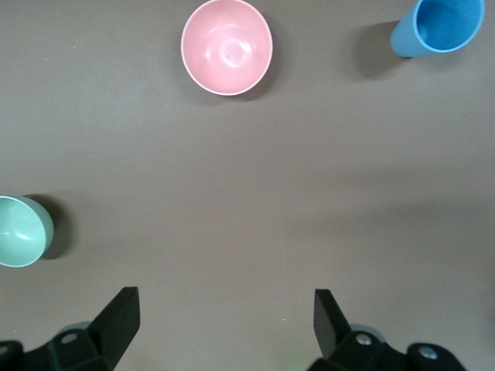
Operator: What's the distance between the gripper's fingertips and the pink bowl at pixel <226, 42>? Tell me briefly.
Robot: 42.8 cm.
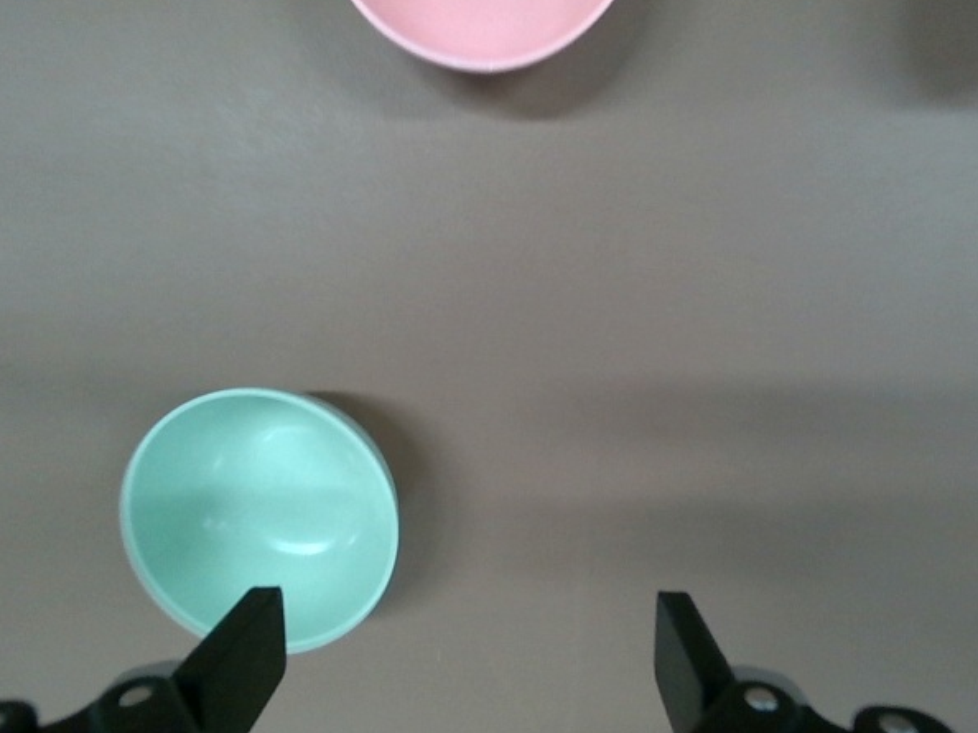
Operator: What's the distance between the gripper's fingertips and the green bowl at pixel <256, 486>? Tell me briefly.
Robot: 23.4 cm.
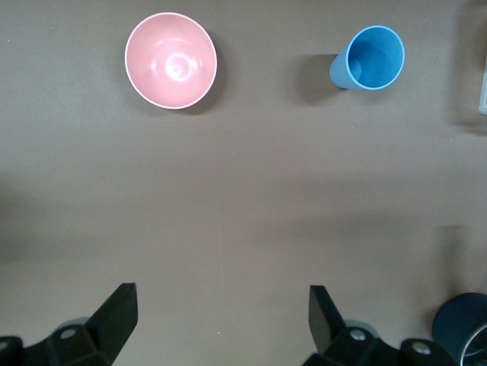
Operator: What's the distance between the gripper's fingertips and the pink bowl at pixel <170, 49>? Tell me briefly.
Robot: 42.4 cm.
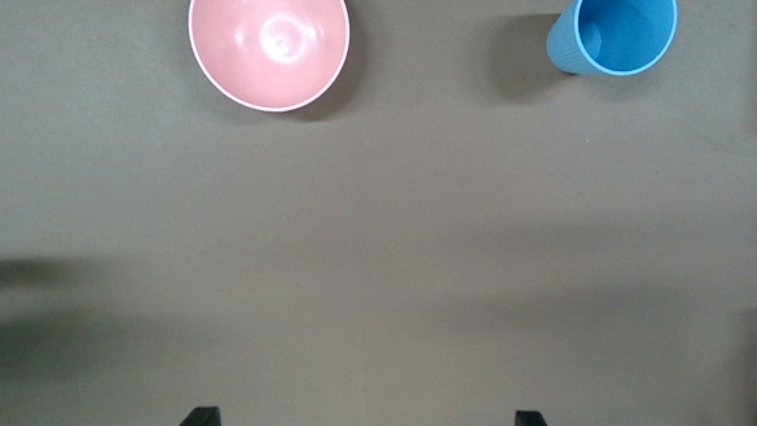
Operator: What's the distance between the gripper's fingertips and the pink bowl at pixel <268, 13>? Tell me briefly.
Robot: 41.5 cm.
